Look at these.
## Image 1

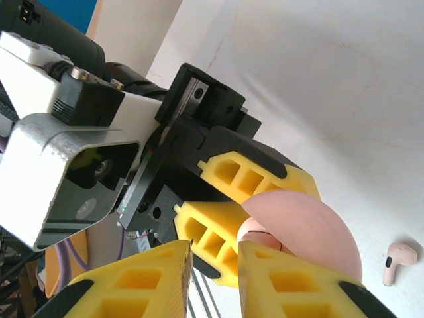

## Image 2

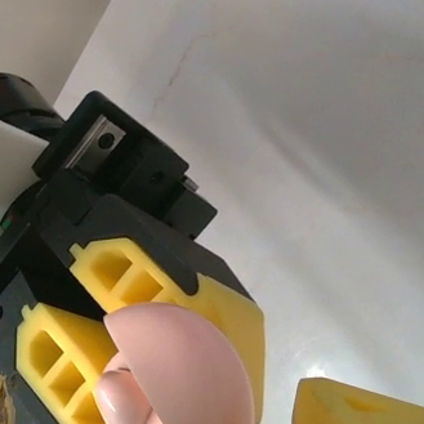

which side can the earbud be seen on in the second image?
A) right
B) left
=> B) left
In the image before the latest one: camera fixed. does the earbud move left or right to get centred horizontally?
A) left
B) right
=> A) left
